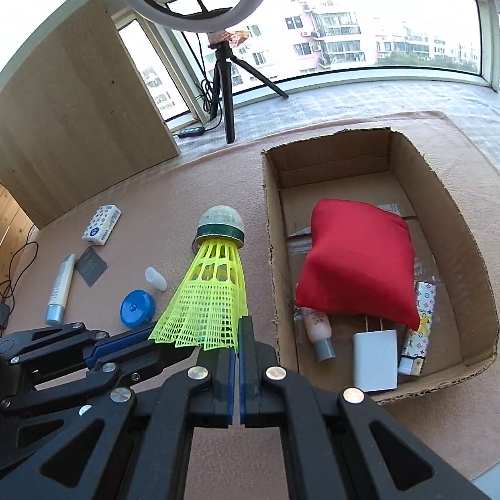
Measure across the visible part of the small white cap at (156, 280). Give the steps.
True size ≈ 3.6 cm
Edge pixels: (145, 269), (166, 290)
Apparent size = √((166 − 145)² + (290 − 269)²) = 30 px
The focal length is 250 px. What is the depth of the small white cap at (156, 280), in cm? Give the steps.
Distance from the camera = focal length × true size / apparent size = 250 × 3.6 / 30 = 30.0 cm
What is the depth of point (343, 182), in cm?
28.1
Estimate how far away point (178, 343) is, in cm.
10.3
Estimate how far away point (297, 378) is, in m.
0.07
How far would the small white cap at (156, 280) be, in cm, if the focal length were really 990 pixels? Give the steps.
Distance from the camera = focal length × true size / apparent size = 990 × 3.6 / 30 = 118.8 cm
